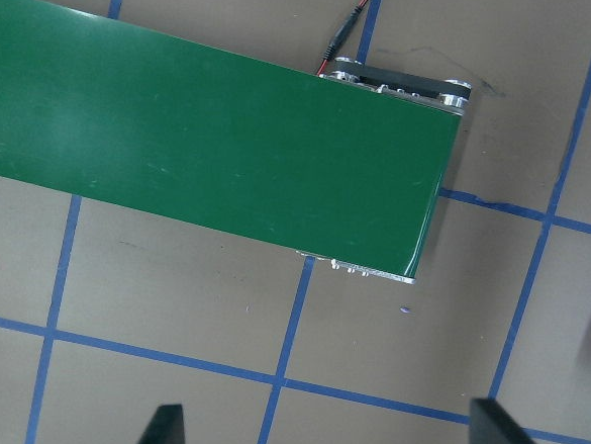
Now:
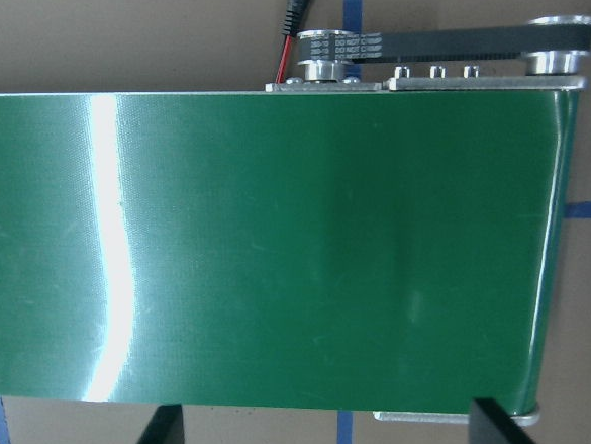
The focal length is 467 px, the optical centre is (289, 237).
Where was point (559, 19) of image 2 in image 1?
[457, 82]
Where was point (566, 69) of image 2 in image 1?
[457, 105]
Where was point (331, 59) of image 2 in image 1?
[350, 73]
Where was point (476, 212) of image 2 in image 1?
[405, 162]
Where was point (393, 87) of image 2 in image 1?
[379, 91]
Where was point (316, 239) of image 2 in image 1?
[326, 156]
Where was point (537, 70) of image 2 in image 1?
[445, 102]
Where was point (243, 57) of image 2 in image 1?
[298, 62]
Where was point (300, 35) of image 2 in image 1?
[336, 59]
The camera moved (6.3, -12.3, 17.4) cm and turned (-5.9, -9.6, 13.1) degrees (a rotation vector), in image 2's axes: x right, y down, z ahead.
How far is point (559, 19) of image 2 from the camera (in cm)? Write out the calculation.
In image 1: (457, 82)
Lens distortion: small
With the camera's turn undone = (457, 82) rotated by (5.9, 9.6, -13.1) degrees = (510, -36)
Parallax in y = -36 - 19 = -55 px
Pixels from centre = -36 - 237 = -273 px
Depth = (focal length * move down - pixels from centre * move ahead) / parallax = (467 * (-12.3) - (-273) * 17.4) / (-55) = (-5744.1 - (-4750.2)) / (-55) = -993.9 / (-55) = 18.1 cm
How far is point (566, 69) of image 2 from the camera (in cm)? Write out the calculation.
In image 1: (457, 105)
Lens distortion: small
With the camera's turn undone = (457, 105) rotated by (5.9, 9.6, -13.1) degrees = (515, -10)
Parallax in y = -10 - 69 = -79 px
Pixels from centre = -10 - 237 = -247 px
Depth = (focal length * move down - pixels from centre * move ahead) / parallax = (467 * (-12.3) - (-247) * 17.4) / (-79) = (-5744.1 - (-4297.8)) / (-79) = -1446.3 / (-79) = 18.3 cm
